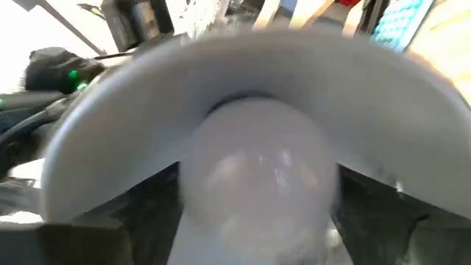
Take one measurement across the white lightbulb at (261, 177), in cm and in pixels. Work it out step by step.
True span ≈ 6.1 cm
Edges: (184, 158), (334, 195)
Span in pixels = √((334 − 184)² + (195 − 158)²) = 154 px
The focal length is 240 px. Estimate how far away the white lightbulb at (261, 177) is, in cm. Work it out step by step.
Distance from the camera = focal length × true span ÷ span in pixels = 240 × 6.1 ÷ 154 = 9.5 cm
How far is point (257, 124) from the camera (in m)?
0.091
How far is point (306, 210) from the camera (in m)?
0.089
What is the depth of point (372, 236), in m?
0.077
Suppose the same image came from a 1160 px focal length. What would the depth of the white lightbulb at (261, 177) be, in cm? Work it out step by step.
Distance from the camera = focal length × true span ÷ span in pixels = 1160 × 6.1 ÷ 154 = 45.9 cm
